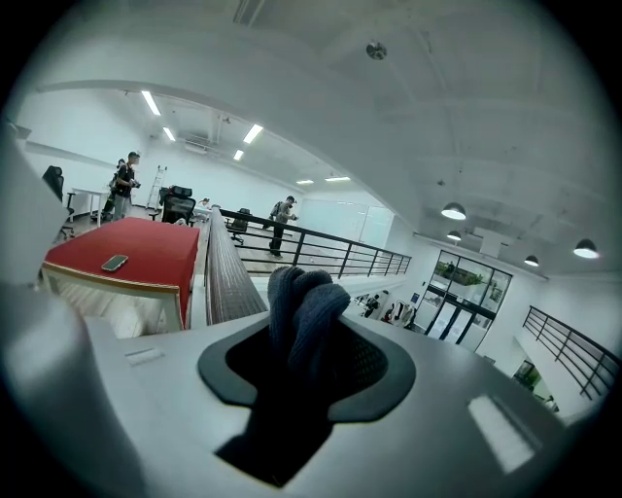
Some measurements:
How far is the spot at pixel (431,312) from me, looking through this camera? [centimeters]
The spot at pixel (431,312) sits about 494.6 cm away.

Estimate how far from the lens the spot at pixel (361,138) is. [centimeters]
Maybe 199.2 cm.

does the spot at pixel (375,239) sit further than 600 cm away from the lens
No.

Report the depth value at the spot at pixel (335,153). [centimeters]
The camera is 187.1 cm from the spot at pixel (335,153).

